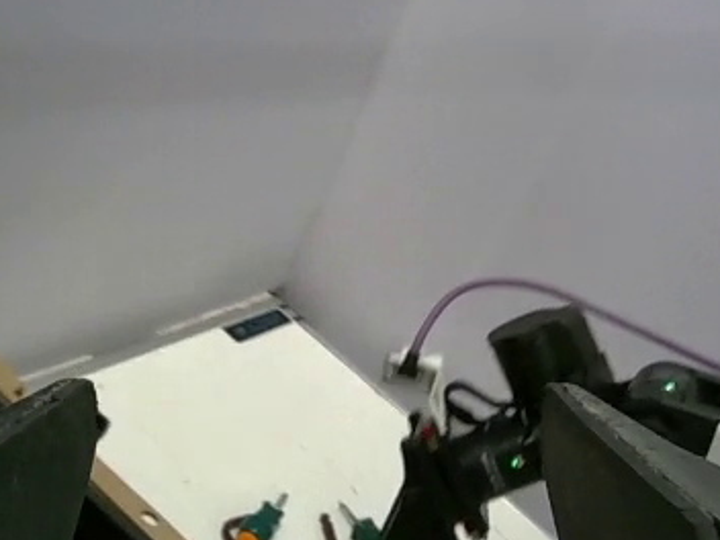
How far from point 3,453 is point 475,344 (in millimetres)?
953

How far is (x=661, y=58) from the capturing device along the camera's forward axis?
839 mm

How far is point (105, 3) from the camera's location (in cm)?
67.3

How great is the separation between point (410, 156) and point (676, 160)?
329 millimetres

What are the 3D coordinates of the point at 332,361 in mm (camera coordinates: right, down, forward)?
(-38, 125, 1091)

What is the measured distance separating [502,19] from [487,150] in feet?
0.49

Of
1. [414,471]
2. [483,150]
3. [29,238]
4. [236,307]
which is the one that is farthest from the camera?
[236,307]

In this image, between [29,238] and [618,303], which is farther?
[618,303]

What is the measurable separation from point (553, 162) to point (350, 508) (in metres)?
0.45

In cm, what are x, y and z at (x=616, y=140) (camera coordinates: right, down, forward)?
(27.8, -14.0, 88.3)

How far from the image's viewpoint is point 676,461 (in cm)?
10.2

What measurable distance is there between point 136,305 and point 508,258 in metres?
0.45

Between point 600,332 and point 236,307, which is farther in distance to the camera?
point 236,307

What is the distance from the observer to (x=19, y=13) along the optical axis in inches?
24.32

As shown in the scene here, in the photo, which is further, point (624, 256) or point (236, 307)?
point (236, 307)

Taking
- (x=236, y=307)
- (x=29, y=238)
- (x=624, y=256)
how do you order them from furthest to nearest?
(x=236, y=307)
(x=624, y=256)
(x=29, y=238)

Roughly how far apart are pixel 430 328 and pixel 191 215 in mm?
352

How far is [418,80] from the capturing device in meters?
1.01

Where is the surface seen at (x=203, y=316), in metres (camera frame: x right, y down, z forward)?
(-0.210, 0.062, 1.074)

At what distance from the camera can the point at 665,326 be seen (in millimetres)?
890

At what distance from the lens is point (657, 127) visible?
33.69 inches

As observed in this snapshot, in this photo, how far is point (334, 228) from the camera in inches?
44.69

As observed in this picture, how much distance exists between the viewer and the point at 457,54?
97.2 centimetres
